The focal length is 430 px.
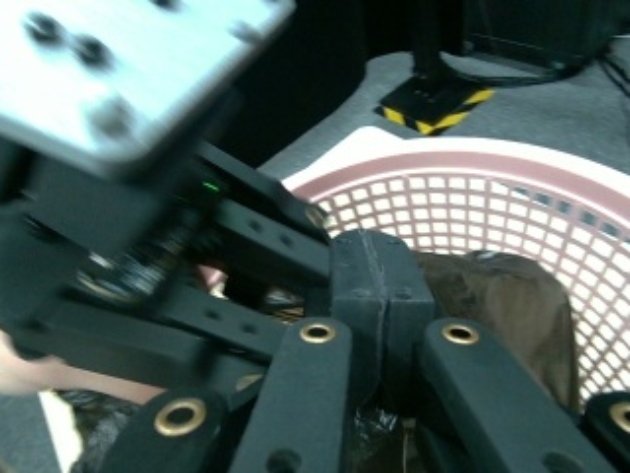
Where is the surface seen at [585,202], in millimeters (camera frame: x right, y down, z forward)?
(134, -17, 207)

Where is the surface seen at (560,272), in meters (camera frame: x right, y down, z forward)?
(0.141, 0.021, 0.242)

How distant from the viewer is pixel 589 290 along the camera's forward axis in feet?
0.751

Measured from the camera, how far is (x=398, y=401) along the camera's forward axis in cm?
11.0

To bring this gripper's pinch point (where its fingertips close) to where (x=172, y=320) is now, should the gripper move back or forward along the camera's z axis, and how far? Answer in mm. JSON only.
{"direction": "back", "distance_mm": 25}

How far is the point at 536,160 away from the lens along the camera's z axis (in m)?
0.216

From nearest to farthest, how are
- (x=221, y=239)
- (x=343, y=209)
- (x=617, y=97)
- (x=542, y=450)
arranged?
(x=542, y=450) → (x=221, y=239) → (x=343, y=209) → (x=617, y=97)

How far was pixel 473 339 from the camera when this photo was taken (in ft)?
0.294

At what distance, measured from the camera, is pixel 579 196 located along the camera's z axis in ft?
0.682

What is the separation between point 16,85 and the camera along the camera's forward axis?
7.0 centimetres

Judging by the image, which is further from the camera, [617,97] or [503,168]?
[617,97]

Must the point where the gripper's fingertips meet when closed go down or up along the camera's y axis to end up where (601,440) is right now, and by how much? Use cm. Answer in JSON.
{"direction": "down", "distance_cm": 2.7}

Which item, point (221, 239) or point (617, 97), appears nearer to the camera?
point (221, 239)

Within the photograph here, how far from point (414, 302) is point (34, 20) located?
0.093 metres

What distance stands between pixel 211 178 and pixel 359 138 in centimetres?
57.2

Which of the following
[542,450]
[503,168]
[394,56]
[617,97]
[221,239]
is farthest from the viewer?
[394,56]

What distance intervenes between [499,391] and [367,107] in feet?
5.542

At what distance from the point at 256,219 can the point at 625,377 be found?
0.213m

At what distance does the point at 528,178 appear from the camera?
22.3 cm

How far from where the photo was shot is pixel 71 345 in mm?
90

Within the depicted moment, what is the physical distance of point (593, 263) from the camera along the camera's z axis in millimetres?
220

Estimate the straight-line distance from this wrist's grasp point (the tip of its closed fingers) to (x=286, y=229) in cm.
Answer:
3.9

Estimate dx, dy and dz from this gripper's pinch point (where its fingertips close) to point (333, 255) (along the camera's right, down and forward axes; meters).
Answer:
(-0.006, -0.001, 0.019)

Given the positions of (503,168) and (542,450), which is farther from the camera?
(503,168)

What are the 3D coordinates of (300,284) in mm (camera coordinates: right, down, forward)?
(-5, 16, 145)

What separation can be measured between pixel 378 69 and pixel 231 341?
6.189 feet

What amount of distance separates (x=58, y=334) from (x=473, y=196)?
22.2 cm
